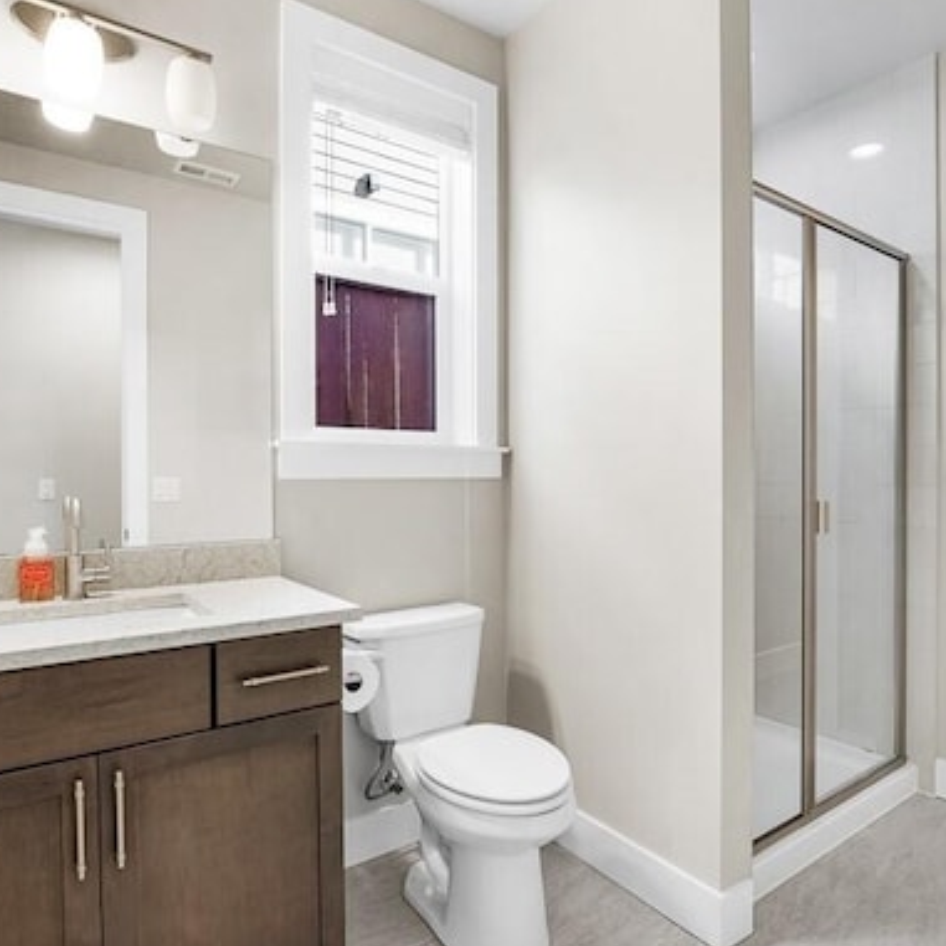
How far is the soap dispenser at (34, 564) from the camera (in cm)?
163.5
